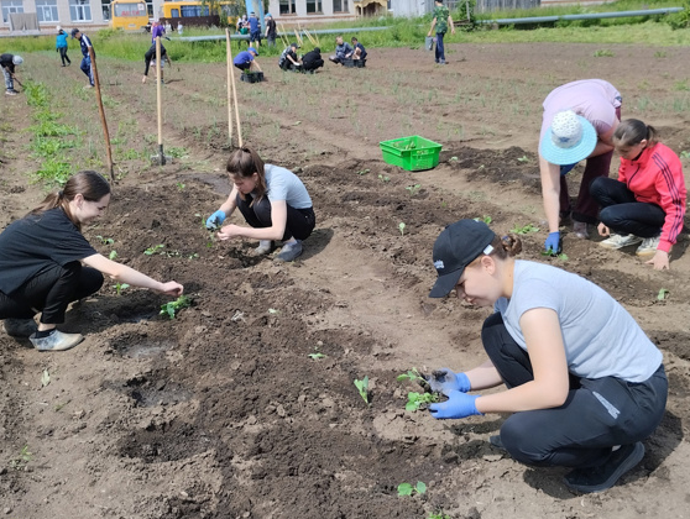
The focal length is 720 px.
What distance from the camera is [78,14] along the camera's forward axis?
2062 inches

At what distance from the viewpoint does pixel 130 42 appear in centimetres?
2935

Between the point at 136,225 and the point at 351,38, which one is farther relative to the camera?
the point at 351,38

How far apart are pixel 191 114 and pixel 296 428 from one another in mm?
10139

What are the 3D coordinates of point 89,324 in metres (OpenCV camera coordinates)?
(-1.64, 0.42, 4.58)

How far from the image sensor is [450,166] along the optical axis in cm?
808

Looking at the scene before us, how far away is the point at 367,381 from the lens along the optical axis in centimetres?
375

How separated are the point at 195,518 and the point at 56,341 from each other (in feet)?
6.08

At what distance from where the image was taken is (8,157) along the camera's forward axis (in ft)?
31.5

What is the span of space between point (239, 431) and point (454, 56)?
66.2ft

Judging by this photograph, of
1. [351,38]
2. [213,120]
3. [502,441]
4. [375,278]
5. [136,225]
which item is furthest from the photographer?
[351,38]

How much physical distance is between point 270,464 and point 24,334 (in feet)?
6.86

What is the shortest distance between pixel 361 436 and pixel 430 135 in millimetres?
7227

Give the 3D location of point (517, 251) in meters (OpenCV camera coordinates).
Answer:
(0.62, -0.03, 2.62)

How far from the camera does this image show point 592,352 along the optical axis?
268 cm

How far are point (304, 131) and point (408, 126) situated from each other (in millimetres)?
1535

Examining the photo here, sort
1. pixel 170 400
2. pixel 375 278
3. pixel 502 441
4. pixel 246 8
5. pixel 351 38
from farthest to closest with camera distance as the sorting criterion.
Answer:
pixel 246 8 → pixel 351 38 → pixel 375 278 → pixel 170 400 → pixel 502 441

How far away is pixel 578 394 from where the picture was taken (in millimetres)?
2712

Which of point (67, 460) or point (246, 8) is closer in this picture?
point (67, 460)

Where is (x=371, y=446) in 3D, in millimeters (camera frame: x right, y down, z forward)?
(119, 843, 3235)

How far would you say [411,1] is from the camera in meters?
40.9

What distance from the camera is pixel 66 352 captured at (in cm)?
425

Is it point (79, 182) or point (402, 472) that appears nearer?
point (402, 472)
